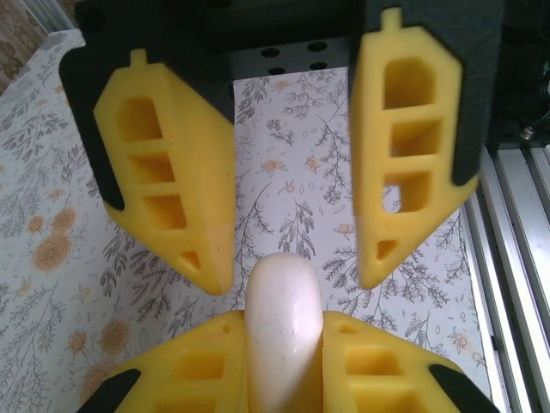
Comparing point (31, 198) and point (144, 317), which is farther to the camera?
point (31, 198)

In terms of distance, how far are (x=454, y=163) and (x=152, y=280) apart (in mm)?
319

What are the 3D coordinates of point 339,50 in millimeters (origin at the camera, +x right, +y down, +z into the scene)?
(21, -53, 113)

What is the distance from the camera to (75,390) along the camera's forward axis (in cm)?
29.1

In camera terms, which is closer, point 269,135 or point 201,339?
point 201,339

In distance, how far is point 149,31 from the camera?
7.3 centimetres

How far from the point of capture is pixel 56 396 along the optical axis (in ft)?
0.955

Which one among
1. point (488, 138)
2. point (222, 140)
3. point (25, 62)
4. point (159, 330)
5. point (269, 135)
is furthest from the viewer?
point (25, 62)

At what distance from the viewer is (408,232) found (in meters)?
0.080

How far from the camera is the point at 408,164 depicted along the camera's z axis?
0.074m

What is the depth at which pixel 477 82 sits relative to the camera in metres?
0.067

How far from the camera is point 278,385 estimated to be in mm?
71

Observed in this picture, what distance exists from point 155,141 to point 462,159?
0.070 meters

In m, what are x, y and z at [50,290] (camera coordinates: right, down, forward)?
(-0.241, 0.088, 0.351)

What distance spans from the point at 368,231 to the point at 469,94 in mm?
36

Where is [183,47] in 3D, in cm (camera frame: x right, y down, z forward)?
(-2.4, -4.0, 8.5)

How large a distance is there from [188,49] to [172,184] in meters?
0.037

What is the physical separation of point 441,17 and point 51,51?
30.84 inches

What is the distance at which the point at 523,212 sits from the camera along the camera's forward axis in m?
0.300

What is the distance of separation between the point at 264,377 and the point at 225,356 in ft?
0.033

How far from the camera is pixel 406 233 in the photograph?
0.080 metres

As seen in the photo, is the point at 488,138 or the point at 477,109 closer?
the point at 477,109

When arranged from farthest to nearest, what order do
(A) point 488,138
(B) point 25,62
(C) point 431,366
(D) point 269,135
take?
(B) point 25,62
(D) point 269,135
(A) point 488,138
(C) point 431,366
